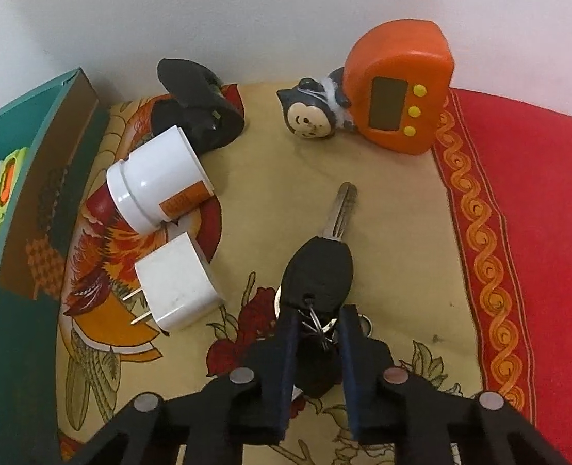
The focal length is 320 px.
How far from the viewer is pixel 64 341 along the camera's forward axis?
140mm

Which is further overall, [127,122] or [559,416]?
[127,122]

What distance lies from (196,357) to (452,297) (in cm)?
11.7

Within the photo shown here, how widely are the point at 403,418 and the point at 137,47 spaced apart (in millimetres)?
240

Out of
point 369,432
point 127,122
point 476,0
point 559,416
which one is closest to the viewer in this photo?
point 369,432

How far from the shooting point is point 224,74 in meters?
0.195

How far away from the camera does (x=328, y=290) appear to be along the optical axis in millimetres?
124

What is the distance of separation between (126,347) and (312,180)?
0.127 m

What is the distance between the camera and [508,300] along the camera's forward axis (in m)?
0.120

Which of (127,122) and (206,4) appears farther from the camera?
(127,122)

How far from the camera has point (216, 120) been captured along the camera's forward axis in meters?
0.173

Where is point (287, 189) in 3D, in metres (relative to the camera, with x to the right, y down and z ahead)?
(0.001, -0.022, 0.160)

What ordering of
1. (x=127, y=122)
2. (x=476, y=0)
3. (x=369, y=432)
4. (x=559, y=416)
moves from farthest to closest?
(x=127, y=122) → (x=476, y=0) → (x=559, y=416) → (x=369, y=432)

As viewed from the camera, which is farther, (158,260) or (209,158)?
(209,158)

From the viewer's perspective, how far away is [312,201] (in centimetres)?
15.6

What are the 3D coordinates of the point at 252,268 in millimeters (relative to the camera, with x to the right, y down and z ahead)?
(-15, 16, 145)

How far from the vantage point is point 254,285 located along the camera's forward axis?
142 mm

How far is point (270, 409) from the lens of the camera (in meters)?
0.073

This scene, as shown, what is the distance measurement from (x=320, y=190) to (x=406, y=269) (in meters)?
0.057

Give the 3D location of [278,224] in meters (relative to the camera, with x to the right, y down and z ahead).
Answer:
(-0.004, -0.004, 0.153)

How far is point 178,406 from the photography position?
0.238ft

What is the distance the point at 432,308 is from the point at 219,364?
96 millimetres

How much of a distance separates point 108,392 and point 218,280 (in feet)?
0.277
